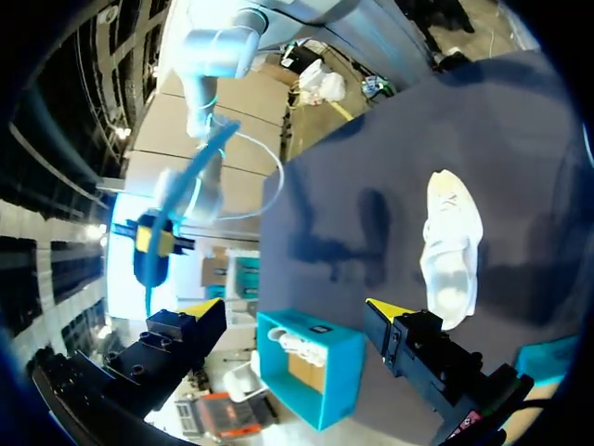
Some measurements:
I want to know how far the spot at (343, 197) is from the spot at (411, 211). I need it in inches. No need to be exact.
9 in
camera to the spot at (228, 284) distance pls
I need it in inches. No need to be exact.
68 in
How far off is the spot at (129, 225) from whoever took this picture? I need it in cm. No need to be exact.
20 cm
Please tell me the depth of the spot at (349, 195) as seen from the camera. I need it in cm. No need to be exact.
55 cm
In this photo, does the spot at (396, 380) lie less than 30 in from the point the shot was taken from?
yes
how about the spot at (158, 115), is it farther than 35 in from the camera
yes
